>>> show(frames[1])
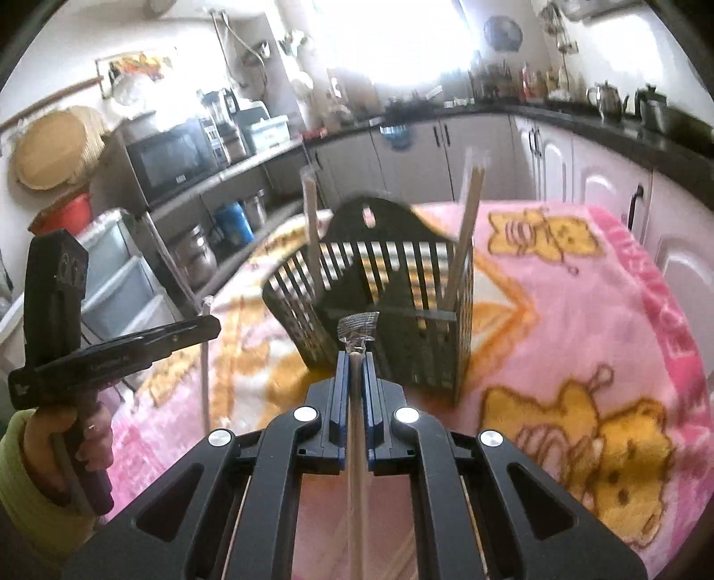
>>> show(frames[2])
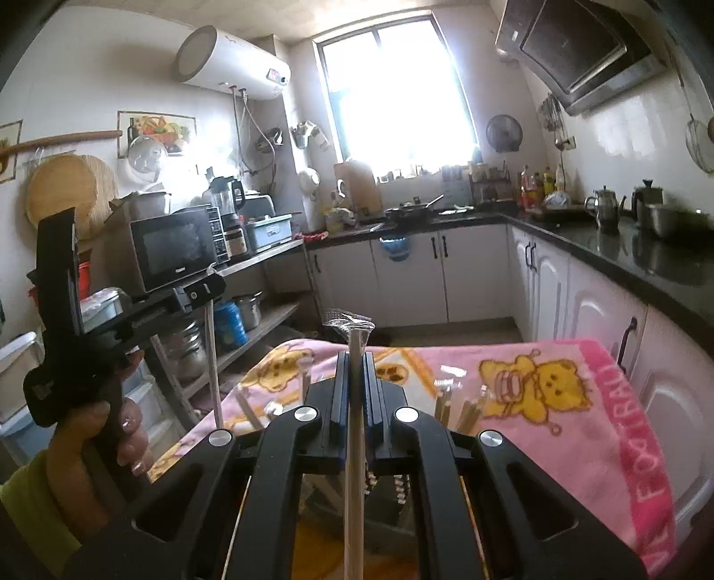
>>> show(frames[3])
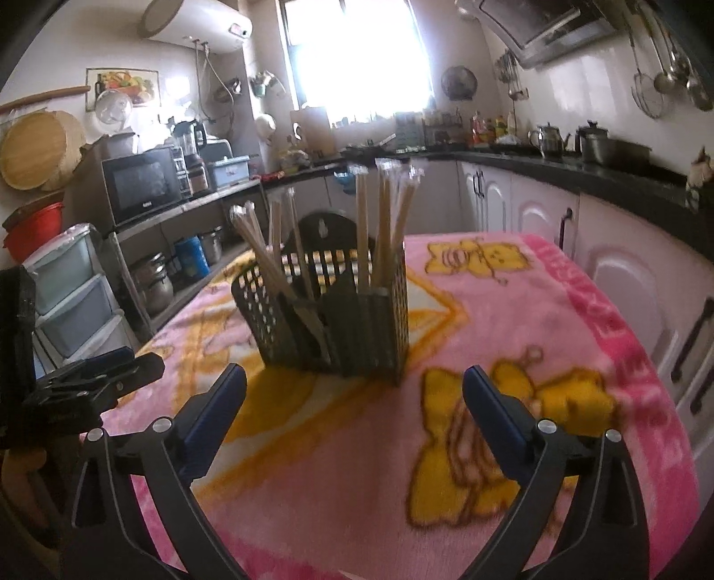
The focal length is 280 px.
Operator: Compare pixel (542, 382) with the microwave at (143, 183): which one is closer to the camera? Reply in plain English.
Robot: Of the microwave at (143, 183) and pixel (542, 382), the one nearer the lens is pixel (542, 382).
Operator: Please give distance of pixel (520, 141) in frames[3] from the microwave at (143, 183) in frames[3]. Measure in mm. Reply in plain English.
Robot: Straight-line distance, pixel (520, 141) in frames[3] to the microwave at (143, 183) in frames[3]: 1990 mm.
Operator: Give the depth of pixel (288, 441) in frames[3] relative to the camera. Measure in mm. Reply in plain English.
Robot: Along the camera's viewing axis, pixel (288, 441) in frames[3] is 221 mm out.
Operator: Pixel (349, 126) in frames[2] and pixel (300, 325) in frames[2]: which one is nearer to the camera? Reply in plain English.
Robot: Of pixel (349, 126) in frames[2] and pixel (300, 325) in frames[2], the camera is closer to pixel (300, 325) in frames[2].
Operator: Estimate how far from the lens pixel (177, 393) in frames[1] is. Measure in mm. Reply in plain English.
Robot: Relative to the camera, pixel (177, 393) in frames[1] sits at a depth of 324 mm.
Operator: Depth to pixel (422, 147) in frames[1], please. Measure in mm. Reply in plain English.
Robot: The distance from the camera to pixel (422, 147) in frames[1] is 1379 mm.
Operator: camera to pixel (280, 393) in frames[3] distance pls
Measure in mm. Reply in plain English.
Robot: Measured from the camera, pixel (280, 393) in frames[3] is 278 mm away.
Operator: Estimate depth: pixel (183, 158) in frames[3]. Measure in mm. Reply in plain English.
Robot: The range from the camera to pixel (183, 158) in frames[3] is 993 mm.
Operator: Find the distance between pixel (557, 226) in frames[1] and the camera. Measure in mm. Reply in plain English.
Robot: Measured from the camera, pixel (557, 226) in frames[1] is 375 mm away.
